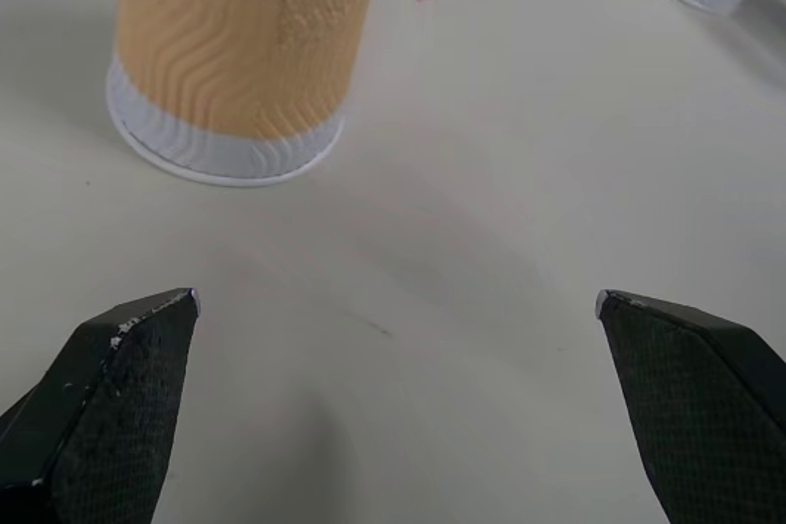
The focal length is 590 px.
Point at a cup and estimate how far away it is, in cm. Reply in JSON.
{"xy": [245, 5], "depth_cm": 12.9}
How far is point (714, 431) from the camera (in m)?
0.071
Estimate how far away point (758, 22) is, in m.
0.348
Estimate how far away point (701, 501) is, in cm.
7.3
